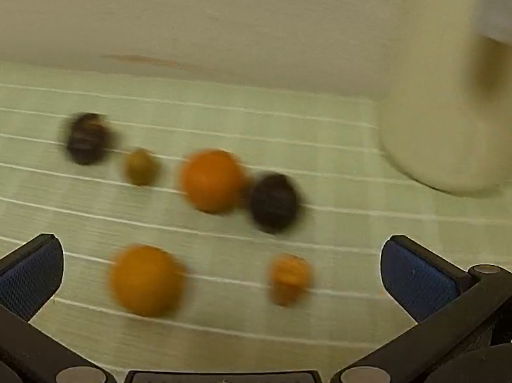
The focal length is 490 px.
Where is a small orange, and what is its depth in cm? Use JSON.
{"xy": [211, 176], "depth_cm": 30.7}
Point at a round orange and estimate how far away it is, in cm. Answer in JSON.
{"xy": [146, 278], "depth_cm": 24.6}
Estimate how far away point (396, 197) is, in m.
0.33
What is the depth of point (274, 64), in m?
0.45
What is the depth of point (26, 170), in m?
0.36
